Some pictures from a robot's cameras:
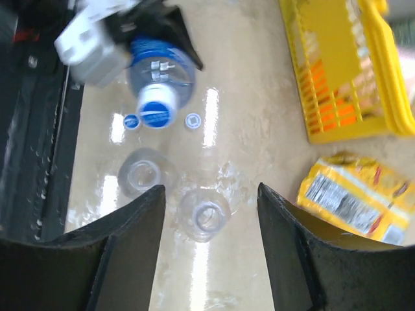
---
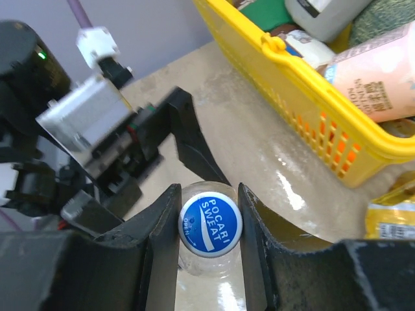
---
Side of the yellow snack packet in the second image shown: right.
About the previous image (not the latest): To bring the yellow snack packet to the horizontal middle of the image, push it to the left.
